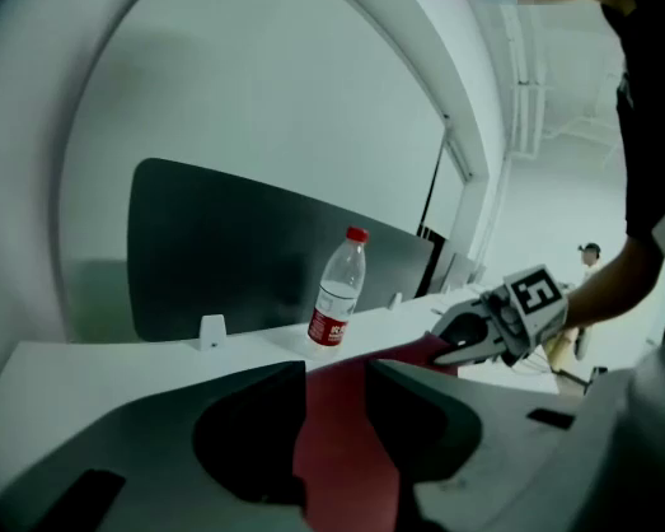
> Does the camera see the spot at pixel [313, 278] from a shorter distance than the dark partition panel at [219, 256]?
no
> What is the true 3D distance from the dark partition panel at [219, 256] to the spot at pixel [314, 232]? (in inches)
Best guess: 5.9 inches.
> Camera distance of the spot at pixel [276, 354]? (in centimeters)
Depth: 27.5 centimeters.
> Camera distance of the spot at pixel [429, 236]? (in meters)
1.219 meters from the camera.
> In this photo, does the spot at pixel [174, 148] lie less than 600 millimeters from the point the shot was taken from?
yes
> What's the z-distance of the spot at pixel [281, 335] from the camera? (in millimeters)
I'd estimate 322 millimeters.
